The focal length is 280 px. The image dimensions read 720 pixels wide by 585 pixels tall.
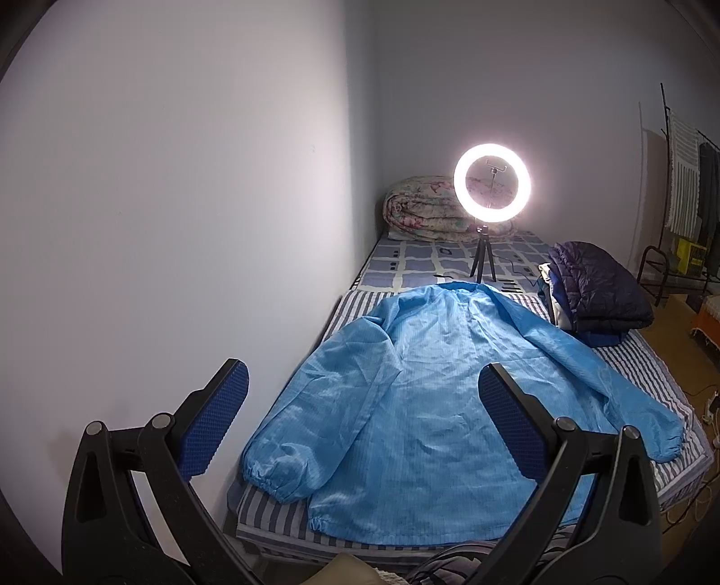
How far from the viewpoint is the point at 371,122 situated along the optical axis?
122.8cm

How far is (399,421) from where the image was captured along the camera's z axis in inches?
18.02

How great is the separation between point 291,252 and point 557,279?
0.751m

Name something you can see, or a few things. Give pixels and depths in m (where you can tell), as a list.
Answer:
- striped bed (648, 374)
- large light-blue jacket (432, 396): 0.511 m
- tripod (492, 189): 0.852 m
- rolled quilt (423, 207): 1.453 m

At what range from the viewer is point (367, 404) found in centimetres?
48.3

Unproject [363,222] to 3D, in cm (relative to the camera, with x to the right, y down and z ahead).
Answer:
(2.0, -28.8, 119.6)

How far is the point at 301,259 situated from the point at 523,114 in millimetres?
1837

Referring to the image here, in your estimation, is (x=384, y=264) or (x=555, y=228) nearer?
(x=384, y=264)

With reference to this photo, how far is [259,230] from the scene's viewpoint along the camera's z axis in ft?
1.417

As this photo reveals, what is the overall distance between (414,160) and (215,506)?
1.882m

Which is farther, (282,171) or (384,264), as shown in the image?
(384,264)

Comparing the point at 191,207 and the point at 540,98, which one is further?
the point at 540,98

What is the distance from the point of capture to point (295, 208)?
55.4cm

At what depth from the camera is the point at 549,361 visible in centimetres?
55.7

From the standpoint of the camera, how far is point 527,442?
67 mm

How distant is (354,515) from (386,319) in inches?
19.78

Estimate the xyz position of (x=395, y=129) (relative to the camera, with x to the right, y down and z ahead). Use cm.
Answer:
(23.6, -102.5, 157.9)

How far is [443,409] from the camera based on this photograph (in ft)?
1.567
